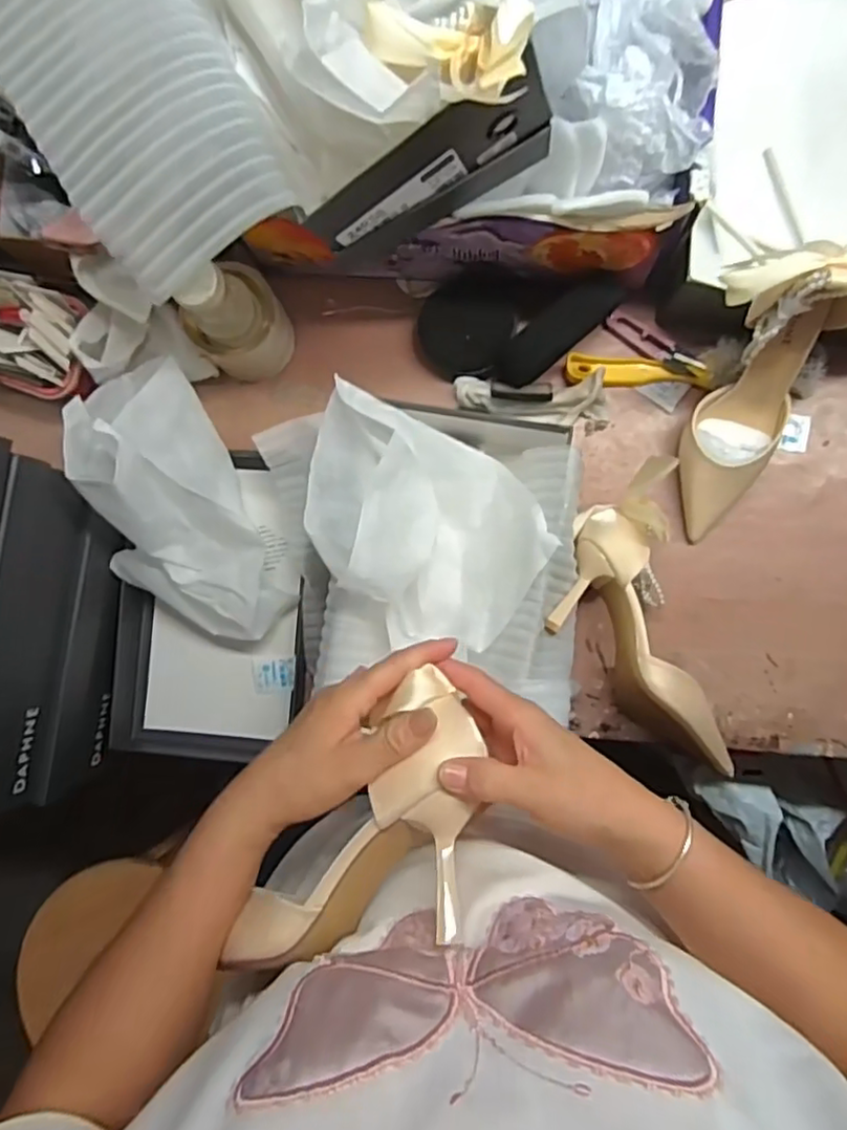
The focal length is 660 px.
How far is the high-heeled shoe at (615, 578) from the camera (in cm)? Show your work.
Opposite edges: (666, 456), (726, 777)
Real span across the view: about 29.8 cm
Apparent span = sqrt((726 - 666)^2 + (777 - 456)^2) = 327 px
Depth = focal length * real span / apparent span = 660 * 29.8 / 327 = 60.1 cm
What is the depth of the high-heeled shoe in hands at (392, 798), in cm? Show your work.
Opposite edges: (435, 665), (227, 969)
Real span across the view: about 21.5 cm
Apparent span = sqrt((435 - 227)^2 + (969 - 665)^2) = 368 px
Depth = focal length * real span / apparent span = 660 * 21.5 / 368 = 38.6 cm
